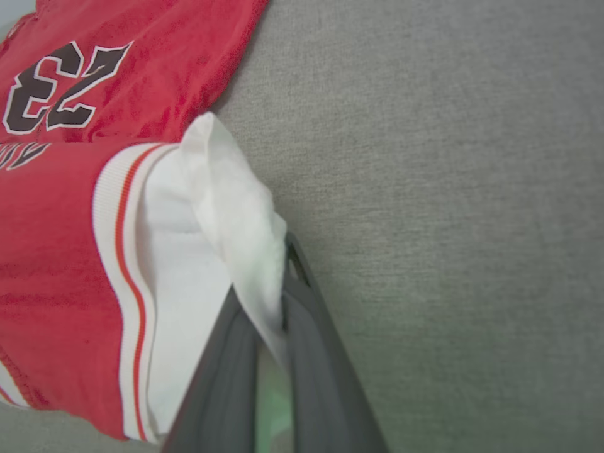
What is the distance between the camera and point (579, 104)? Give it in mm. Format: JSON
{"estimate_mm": 136}

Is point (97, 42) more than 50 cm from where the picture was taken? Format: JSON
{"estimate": false}

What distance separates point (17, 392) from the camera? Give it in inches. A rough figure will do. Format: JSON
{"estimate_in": 5}

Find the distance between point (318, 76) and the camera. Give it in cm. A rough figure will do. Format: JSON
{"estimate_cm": 17}

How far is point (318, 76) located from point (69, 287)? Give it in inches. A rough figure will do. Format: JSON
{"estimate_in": 6}

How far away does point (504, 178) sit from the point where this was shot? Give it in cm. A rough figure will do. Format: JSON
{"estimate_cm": 13}

